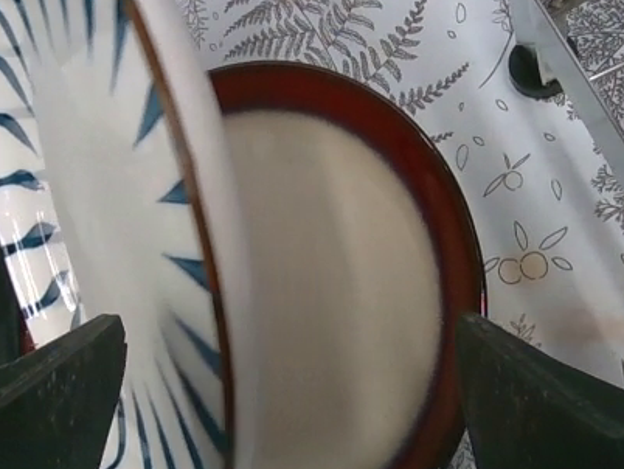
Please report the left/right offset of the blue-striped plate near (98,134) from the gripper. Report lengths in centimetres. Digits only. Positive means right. -5.5
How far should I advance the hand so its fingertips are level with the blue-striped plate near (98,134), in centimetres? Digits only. 5.7
